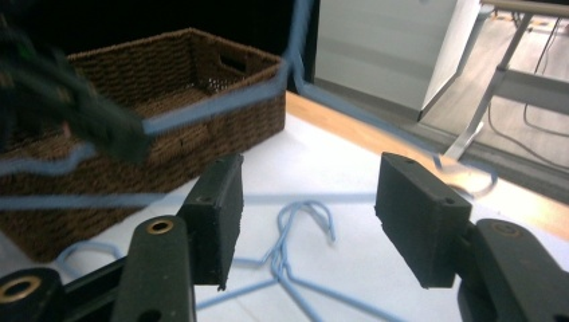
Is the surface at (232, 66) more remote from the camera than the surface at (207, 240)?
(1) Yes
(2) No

(1)

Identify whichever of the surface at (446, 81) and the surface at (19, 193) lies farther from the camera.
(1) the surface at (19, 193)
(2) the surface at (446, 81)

(2)

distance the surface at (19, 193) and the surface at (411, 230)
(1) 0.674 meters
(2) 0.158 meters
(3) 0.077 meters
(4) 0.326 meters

(4)

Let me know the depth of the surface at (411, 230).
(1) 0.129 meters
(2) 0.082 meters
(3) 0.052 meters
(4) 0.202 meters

(2)

